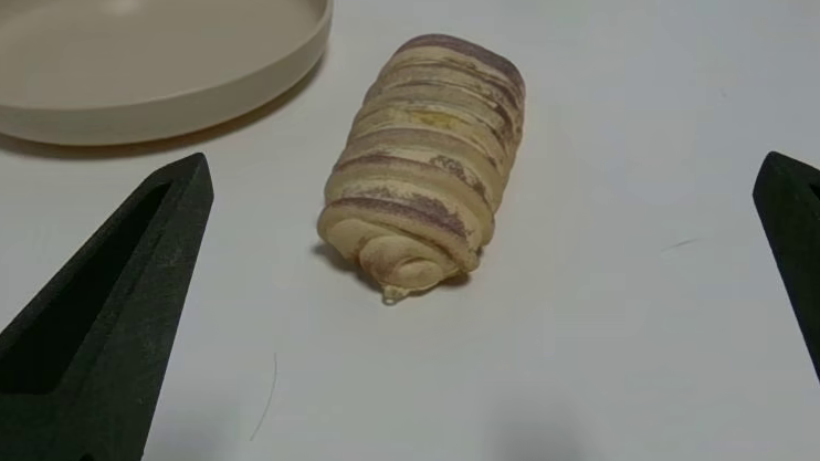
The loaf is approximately 63 mm in width.
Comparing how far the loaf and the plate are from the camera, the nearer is the loaf.
